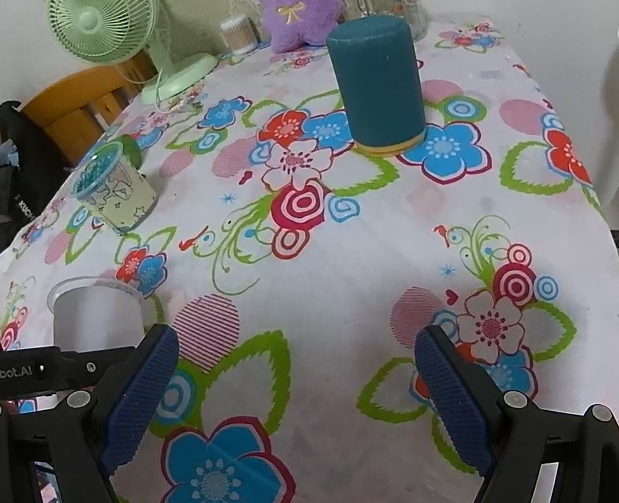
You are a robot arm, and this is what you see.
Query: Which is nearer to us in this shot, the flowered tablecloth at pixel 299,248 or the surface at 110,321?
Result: The surface at 110,321 is closest.
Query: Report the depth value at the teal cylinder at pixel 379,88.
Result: It's 0.221 meters away.
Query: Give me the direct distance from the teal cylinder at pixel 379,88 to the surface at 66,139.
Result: The distance is about 1.088 meters.
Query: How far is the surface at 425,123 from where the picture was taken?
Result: Somewhere near 0.262 meters.
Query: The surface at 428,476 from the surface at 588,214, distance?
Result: I'd say 0.201 meters.
